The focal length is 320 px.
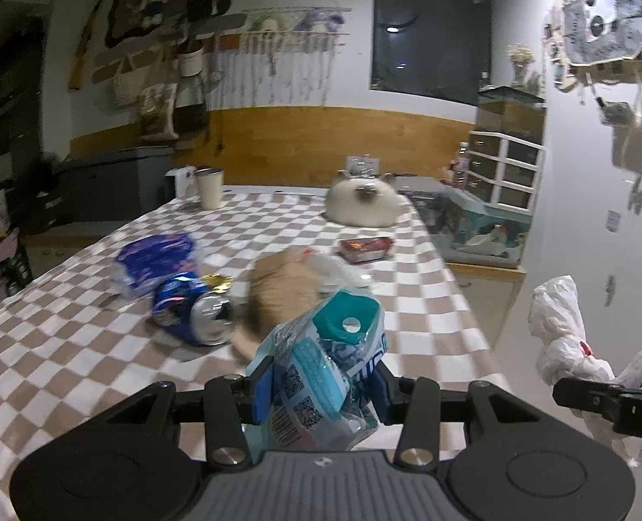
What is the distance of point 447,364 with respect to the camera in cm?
29.9

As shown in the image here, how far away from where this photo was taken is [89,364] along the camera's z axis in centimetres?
26.5

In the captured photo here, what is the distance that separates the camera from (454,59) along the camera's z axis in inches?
55.98

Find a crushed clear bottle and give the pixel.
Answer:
[324, 361]

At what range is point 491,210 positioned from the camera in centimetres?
112.0

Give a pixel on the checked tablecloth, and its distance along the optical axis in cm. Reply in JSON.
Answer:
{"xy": [67, 361], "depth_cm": 26.1}

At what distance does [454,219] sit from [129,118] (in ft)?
6.505

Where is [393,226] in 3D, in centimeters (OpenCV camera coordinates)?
(17.0, -8.2, 73.7)

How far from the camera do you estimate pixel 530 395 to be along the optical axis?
3.081 ft

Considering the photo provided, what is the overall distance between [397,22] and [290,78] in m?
0.690

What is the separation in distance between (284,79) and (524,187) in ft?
4.240

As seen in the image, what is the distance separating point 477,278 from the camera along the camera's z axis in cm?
119.6

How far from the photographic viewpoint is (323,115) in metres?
1.584

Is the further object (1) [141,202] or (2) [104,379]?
(1) [141,202]

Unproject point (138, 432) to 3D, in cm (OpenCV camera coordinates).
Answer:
(-4.5, 4.1, 6.0)

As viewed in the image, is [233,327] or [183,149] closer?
[233,327]

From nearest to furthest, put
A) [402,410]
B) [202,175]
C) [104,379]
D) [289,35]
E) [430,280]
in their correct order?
[402,410] < [104,379] < [430,280] < [202,175] < [289,35]

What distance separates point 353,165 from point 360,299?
1.625 metres

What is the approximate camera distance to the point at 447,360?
30.6 cm
